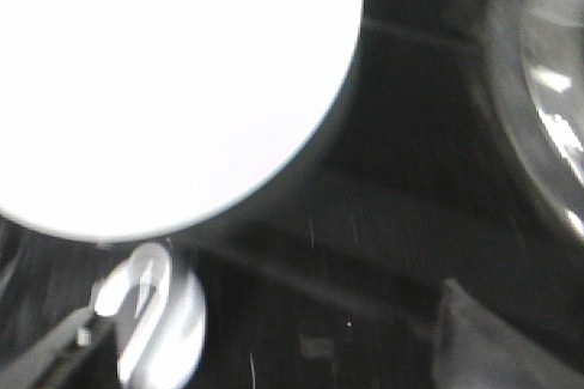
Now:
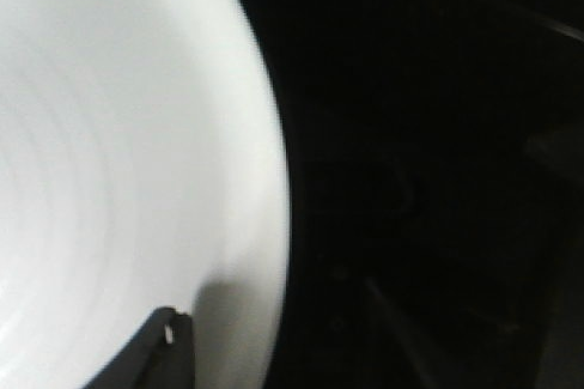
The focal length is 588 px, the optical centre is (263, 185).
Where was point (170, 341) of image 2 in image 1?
on the gripper
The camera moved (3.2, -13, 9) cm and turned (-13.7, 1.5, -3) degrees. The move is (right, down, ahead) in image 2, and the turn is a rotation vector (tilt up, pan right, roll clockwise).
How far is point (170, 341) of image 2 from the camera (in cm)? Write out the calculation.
Same point in image 1: it moves with the camera, so can't triangulate
Depth by eye ~ 9.8 cm
